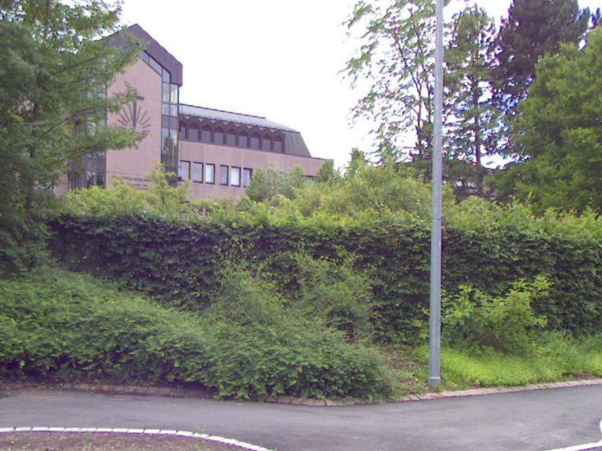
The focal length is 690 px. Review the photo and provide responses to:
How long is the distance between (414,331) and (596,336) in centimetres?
420

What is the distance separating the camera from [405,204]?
14.8 meters

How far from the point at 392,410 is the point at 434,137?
4000 mm

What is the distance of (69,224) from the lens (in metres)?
11.9

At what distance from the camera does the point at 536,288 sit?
39.3ft

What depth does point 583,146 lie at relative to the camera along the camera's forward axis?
1031 inches

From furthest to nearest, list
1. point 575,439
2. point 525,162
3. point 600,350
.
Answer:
point 525,162
point 600,350
point 575,439

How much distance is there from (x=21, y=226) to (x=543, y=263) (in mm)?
8956

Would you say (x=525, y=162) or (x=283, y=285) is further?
(x=525, y=162)

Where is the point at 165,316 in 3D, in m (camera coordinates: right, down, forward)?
(-1.91, 1.22, 9.46)

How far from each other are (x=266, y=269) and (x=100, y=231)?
9.60 ft

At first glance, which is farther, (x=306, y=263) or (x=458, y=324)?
(x=458, y=324)

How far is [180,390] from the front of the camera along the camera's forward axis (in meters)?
8.63

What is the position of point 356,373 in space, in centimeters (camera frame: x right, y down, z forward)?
(69, 182, 882)

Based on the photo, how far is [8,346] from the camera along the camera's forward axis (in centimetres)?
855

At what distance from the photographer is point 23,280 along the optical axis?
965cm

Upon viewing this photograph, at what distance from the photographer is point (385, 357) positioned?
1080 centimetres

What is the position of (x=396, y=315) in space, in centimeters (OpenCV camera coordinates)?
(161, 149, 1198)

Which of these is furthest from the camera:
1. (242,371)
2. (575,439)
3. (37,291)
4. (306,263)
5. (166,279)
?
(166,279)

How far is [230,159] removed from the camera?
6721 centimetres

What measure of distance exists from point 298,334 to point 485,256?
4.75m

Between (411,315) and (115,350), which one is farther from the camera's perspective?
(411,315)

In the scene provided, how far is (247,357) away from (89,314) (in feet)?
7.75
